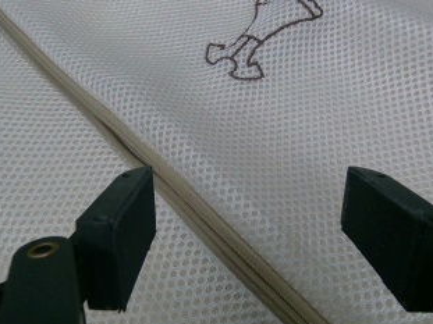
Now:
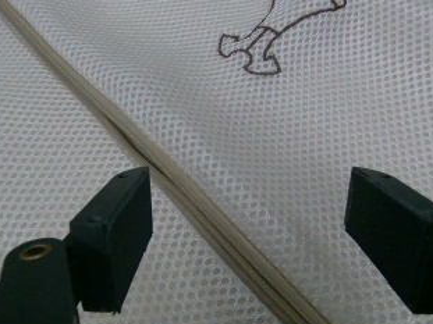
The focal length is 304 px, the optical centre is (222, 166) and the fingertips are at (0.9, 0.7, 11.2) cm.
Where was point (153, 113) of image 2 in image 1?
[144, 116]
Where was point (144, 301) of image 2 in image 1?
[144, 299]
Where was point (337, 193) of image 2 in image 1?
[326, 194]
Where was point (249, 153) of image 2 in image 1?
[235, 152]
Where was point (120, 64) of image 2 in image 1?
[113, 72]
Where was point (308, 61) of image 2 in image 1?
[289, 67]
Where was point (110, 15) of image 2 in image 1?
[103, 27]
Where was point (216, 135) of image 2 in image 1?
[203, 136]
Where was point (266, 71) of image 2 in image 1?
[250, 76]
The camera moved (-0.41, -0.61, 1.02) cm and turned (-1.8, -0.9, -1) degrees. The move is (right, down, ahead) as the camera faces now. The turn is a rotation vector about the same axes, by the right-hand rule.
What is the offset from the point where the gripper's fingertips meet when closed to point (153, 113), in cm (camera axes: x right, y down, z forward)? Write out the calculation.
Match in image 1: (144, 116)
Lens distortion: small
Without the rotation = (144, 116) rotated by (1.8, 0.9, 1) degrees = (150, 105)
Parallax in y = 105 - 113 = -8 px, too small to triangulate
Depth by eye ~ 15.7 cm
Right of the camera = (x - centre x) * depth / focal length = (153 - 222) * 15.7 / 304 = -3.6 cm
Down from the camera = (y - centre y) * depth / focal length = (113 - 166) * 15.7 / 304 = -2.7 cm
Offset = (right, down, depth) - fingertips = (-3.6, -2.7, 15.7) - (0.9, 0.7, 11.2) = (-4.5, -3.4, 4.5) cm
Between the fingers? no
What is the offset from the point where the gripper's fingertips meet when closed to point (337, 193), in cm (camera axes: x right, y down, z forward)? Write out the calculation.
Match in image 1: (326, 194)
Lens distortion: too large to triangulate
Depth by eye ~ 13.9 cm
Right of the camera = (x - centre x) * depth / focal length = (337 - 222) * 13.9 / 304 = 5.3 cm
Down from the camera = (y - centre y) * depth / focal length = (193 - 166) * 13.9 / 304 = 1.2 cm
Offset = (right, down, depth) - fingertips = (5.3, 1.2, 13.9) - (0.9, 0.7, 11.2) = (4.4, 0.5, 2.7) cm
Between the fingers? no
